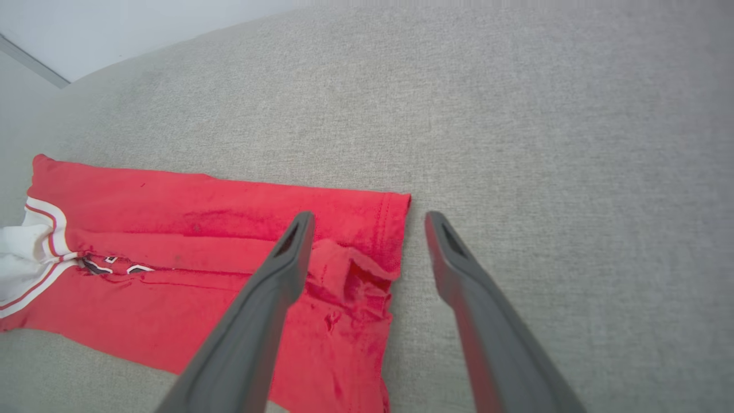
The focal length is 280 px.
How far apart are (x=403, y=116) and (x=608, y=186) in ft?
0.459

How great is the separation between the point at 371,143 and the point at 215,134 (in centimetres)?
16.2

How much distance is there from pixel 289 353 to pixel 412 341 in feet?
0.235

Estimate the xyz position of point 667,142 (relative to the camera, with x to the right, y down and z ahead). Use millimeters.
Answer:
(185, -37, 163)

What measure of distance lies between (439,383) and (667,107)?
0.224 metres

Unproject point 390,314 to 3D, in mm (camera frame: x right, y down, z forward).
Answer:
(15, 65, 165)

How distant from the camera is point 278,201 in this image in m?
0.207

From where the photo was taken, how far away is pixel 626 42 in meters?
0.200

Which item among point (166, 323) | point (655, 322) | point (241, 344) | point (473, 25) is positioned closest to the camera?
point (241, 344)

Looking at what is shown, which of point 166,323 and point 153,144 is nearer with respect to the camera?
point 166,323

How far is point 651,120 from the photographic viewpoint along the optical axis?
6.74 inches

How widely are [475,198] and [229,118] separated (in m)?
0.240

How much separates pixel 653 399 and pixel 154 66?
60.6cm

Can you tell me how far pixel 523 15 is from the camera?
0.239m

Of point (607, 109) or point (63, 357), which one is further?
point (63, 357)

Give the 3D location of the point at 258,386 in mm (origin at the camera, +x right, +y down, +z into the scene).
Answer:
(-24, 41, 61)

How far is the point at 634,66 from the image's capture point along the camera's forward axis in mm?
190

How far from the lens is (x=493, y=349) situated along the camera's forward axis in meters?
0.061

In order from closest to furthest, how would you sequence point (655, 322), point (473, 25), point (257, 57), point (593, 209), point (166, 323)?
point (655, 322) → point (593, 209) → point (166, 323) → point (473, 25) → point (257, 57)

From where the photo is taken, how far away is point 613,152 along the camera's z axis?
16.9cm

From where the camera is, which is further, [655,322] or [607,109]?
[607,109]

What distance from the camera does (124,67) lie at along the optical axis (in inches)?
18.03

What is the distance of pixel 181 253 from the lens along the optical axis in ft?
0.703
